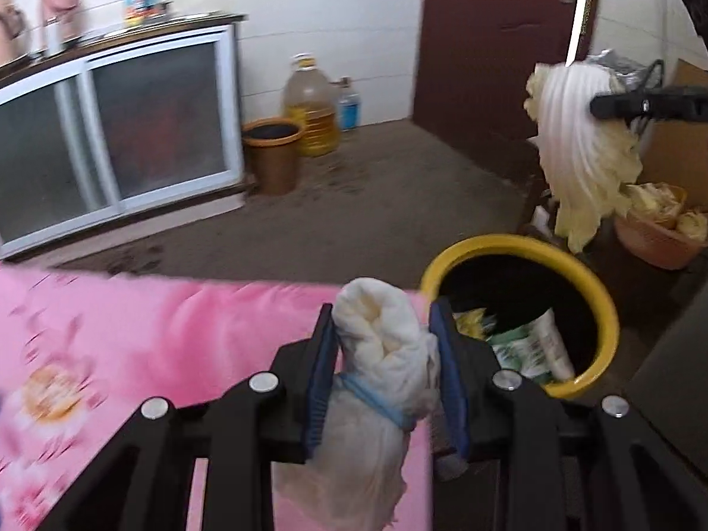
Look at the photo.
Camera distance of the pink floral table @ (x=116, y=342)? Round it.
About 0.27m.
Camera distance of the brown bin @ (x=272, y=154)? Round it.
About 1.34m.
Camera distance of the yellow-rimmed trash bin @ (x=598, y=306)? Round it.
About 0.43m.
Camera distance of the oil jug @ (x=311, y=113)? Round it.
About 1.66m.
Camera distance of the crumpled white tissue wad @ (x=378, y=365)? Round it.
About 0.09m.
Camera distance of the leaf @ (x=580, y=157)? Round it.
About 0.22m.
